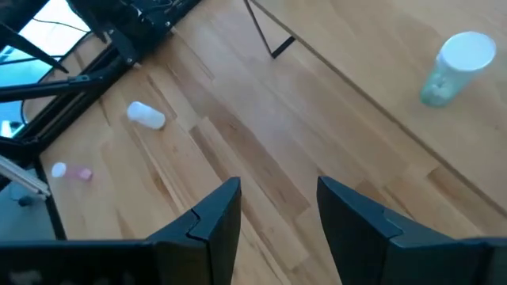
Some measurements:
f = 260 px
Scanning the camera image from right to left, does the white cap at (x=467, y=54) show up later than the gripper?
Answer: No.
Reading the camera's view from left to right, is the gripper reached before the white cap at (x=467, y=54)?
Answer: Yes.
A robot must reject the incorrect claim about distance to the camera. Which does it reject: the white cap at (x=467, y=54) is nearer or the small bottle at (x=141, y=114) is nearer?
Answer: The small bottle is nearer.
A time-of-flight sensor at the camera times light round trips. Which gives the shorter round trip: the small bottle at (x=141, y=114) or the white cap at (x=467, y=54)?
Answer: The white cap.
